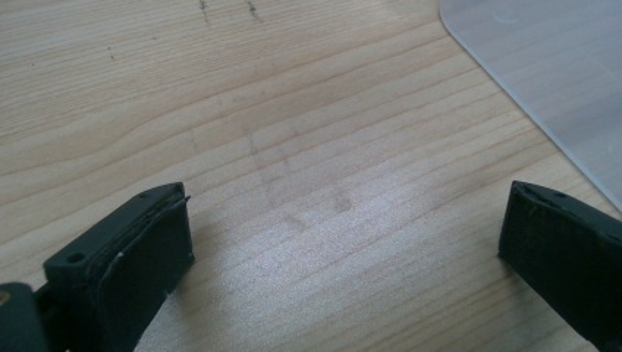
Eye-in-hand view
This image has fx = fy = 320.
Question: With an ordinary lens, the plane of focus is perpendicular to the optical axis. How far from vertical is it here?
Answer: 65°

